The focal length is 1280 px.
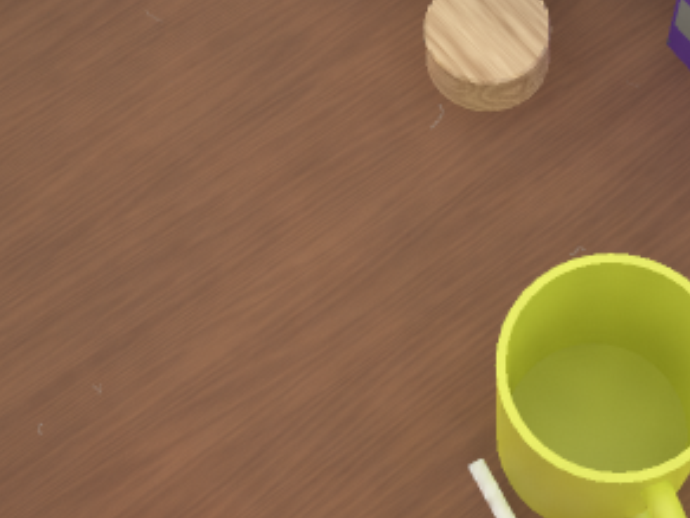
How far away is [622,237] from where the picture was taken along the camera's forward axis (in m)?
0.49

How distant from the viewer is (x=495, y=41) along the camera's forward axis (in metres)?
0.50

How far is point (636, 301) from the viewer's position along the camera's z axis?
16.71 inches

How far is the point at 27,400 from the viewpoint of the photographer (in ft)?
1.63

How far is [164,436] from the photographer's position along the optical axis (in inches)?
19.08
